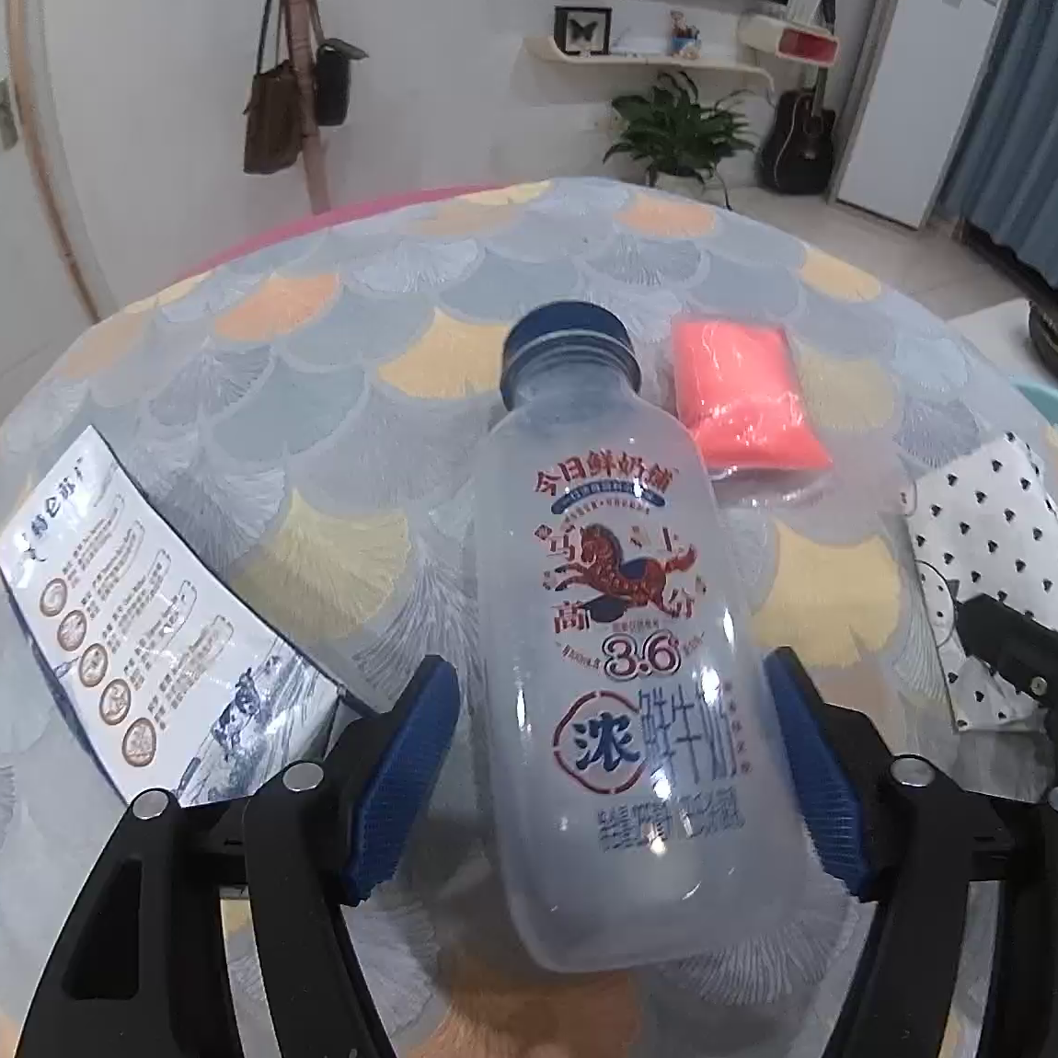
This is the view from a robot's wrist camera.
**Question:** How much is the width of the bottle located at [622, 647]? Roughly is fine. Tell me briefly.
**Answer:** Something like 5 centimetres.

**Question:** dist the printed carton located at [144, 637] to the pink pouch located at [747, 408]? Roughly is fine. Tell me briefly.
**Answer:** Roughly 17 centimetres in a straight line.

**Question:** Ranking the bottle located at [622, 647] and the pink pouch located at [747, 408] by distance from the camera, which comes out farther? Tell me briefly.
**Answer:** Looks like the pink pouch.

